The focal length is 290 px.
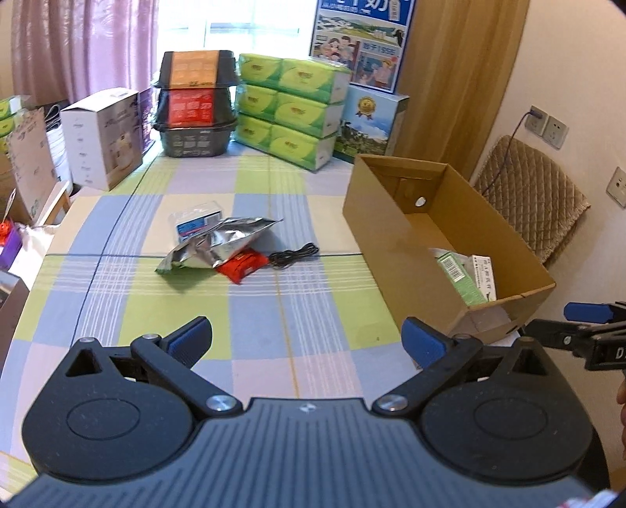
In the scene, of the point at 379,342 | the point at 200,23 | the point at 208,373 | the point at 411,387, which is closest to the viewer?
the point at 411,387

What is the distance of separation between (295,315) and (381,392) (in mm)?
150

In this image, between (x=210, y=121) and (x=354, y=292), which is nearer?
(x=354, y=292)

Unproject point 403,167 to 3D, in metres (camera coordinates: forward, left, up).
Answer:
(0.510, -0.176, 0.155)

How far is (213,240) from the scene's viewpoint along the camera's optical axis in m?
0.40

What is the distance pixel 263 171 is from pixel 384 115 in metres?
0.31

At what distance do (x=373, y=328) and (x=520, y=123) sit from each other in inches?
32.38

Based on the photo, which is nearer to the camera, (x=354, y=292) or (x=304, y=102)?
(x=354, y=292)

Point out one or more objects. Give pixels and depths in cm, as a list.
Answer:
- foil pouch [219, 244]: 39.8 cm

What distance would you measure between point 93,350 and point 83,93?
5.574ft

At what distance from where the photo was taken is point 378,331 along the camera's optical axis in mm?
380

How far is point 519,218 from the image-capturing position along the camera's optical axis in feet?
2.45

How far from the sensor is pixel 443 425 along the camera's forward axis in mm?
49

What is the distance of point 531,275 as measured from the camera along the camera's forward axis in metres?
0.35

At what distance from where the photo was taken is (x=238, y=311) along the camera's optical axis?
0.37 m

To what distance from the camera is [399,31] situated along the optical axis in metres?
0.51

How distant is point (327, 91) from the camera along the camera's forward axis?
0.54 m

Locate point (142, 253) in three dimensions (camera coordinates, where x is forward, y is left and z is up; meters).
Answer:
(0.411, 0.263, -0.004)
